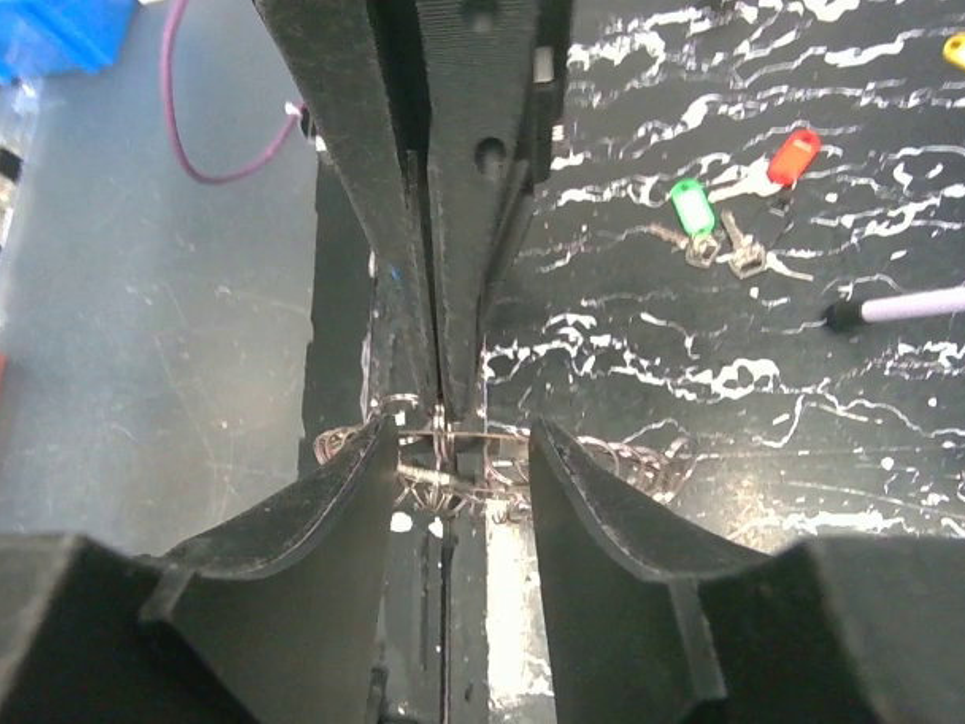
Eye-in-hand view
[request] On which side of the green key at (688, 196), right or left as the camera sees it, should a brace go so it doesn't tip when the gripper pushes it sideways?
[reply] Right
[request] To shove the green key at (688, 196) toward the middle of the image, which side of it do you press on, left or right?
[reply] Right
